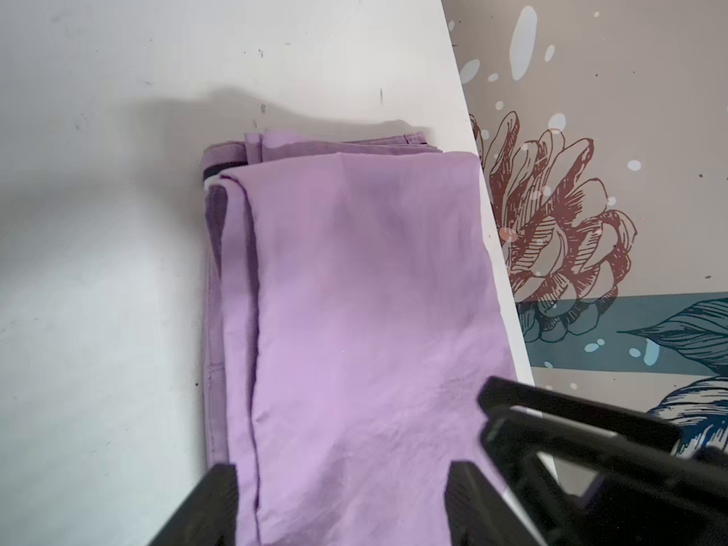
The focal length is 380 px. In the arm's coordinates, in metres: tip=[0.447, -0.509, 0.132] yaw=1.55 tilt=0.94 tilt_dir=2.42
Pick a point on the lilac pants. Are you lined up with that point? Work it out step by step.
Lilac pants: at (353, 308)
Going straight down, the gripper lands at: (186, 416)
Gap right in the picture ≈ 0.073 m
Gap up in the picture ≈ 0.050 m
Picture right, in the arm's axes = (cos(yaw), sin(yaw)) = (cos(1.55), sin(1.55)) = (0.021, 1.000)
Picture up, in the arm's axes = (-sin(yaw), cos(yaw)) = (-1.000, 0.021)
Move = gap right * picture right + gap up * picture up = 0.073 * (0.021, 1.000) + 0.050 * (-1.000, 0.021) = (-0.048, 0.074) m
Goal = tip + move = (0.447, -0.509) + (-0.048, 0.074) = (0.399, -0.435) m
Length of the move = sqrt((-0.048)^2 + 0.074^2) = 0.088 m
Lined up (within 0.02 m)? 0.088 >= 0.02, so no
